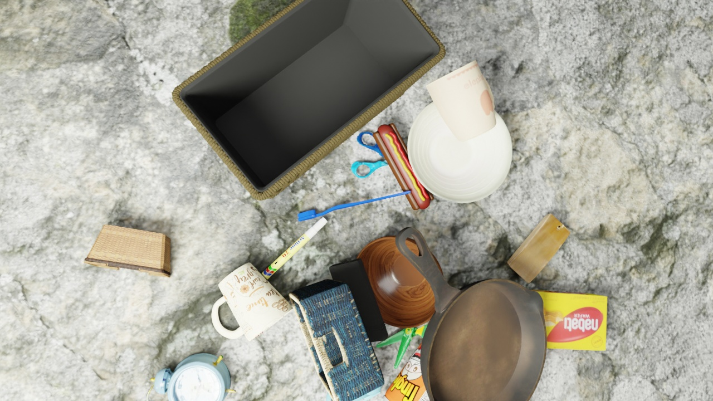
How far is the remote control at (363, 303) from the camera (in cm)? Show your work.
Edges: (344, 262), (374, 341)
Real size across the line of sight ~ 13.4 cm
Size in pixels = sqrt((374 - 344)**2 + (341 - 262)**2) = 85 px
Focal length ~ 510 px
Depth = focal length * real size / size in pixels = 510 * 13.4 / 85 = 80.4 cm
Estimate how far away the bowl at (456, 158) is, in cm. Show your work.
Edges: (407, 152), (512, 152)
Real size across the line of sight ~ 17.5 cm
Size in pixels = 512 - 407 = 105 px
Depth = focal length * real size / size in pixels = 510 * 17.5 / 105 = 85.0 cm
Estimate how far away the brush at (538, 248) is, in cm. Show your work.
Edges: (561, 222), (517, 274)
Real size across the line of sight ~ 11.5 cm
Size in pixels = sqrt((561 - 517)**2 + (274 - 222)**2) = 68 px
Depth = focal length * real size / size in pixels = 510 * 11.5 / 68 = 86.2 cm
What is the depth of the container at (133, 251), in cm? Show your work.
Edges: (84, 259), (170, 273)
Real size across the line of sight ~ 13.1 cm
Size in pixels = sqrt((170 - 84)**2 + (273 - 259)**2) = 87 px
Depth = focal length * real size / size in pixels = 510 * 13.1 / 87 = 76.8 cm
